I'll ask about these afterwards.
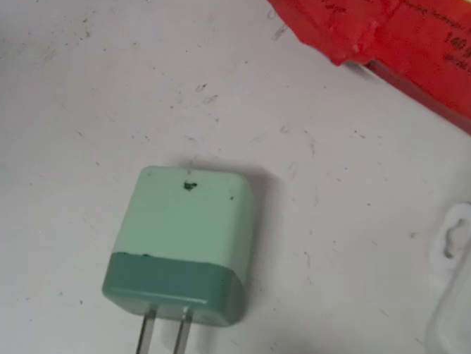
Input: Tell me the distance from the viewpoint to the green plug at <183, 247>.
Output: ~153 millimeters.
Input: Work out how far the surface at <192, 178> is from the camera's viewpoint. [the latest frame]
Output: ~165 millimeters.
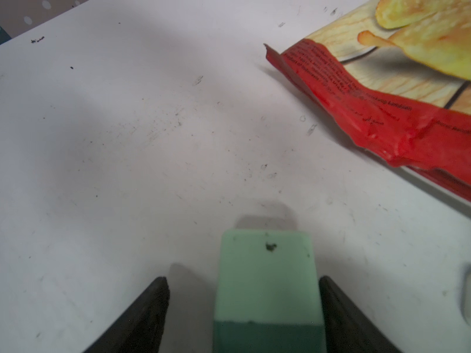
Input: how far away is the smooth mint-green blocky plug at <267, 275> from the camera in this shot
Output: ~78 millimeters.
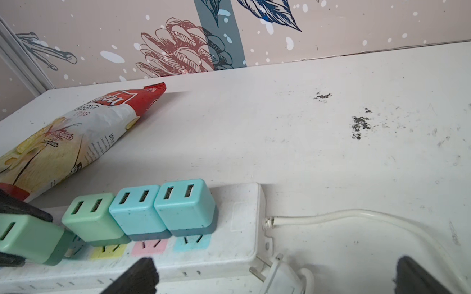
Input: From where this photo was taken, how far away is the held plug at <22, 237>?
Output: ~215 millimeters.
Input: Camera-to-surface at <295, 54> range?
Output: ~537 millimeters.
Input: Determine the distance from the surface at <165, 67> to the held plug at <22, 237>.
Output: ~525 millimeters.
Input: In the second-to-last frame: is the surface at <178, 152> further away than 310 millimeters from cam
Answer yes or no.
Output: No.
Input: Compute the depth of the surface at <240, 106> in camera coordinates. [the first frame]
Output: ~206 millimeters.
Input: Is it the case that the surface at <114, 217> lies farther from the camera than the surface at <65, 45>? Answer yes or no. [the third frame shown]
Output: No.
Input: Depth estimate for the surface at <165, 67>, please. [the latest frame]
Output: ~670 millimeters.
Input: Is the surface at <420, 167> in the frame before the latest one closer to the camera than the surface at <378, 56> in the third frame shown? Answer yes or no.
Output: Yes.
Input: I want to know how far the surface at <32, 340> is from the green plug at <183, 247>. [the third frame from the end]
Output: ~71 millimeters.
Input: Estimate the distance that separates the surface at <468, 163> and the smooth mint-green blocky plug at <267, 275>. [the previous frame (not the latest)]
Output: ~103 millimeters.
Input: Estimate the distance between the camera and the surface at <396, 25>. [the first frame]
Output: ~168 millimeters.
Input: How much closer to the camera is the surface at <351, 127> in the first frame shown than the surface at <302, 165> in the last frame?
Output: 106 millimeters.
